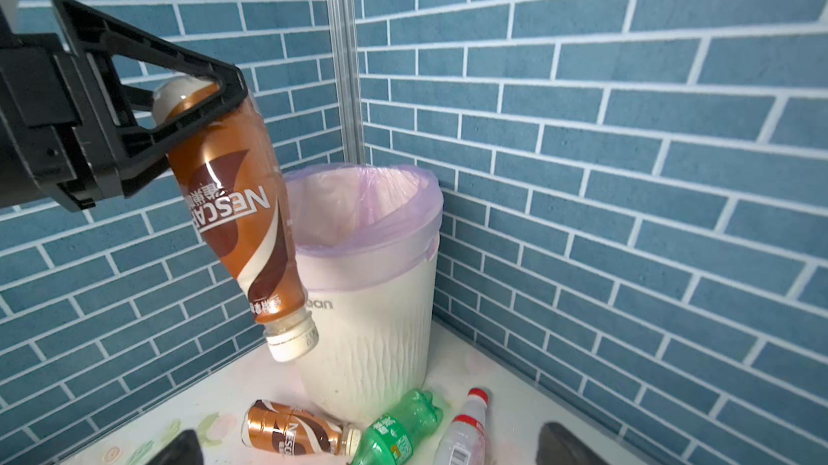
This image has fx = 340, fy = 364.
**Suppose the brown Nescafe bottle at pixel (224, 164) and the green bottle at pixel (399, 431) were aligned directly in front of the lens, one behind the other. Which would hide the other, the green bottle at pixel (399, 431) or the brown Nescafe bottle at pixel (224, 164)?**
the brown Nescafe bottle

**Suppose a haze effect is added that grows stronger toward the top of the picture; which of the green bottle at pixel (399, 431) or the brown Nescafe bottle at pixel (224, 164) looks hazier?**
the brown Nescafe bottle

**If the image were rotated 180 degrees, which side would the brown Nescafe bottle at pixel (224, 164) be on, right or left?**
right

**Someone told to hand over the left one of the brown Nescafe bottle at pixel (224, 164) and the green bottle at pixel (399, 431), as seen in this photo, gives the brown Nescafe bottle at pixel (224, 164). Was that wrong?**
no

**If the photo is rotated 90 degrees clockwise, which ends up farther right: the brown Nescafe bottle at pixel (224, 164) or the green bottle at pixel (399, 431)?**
the brown Nescafe bottle

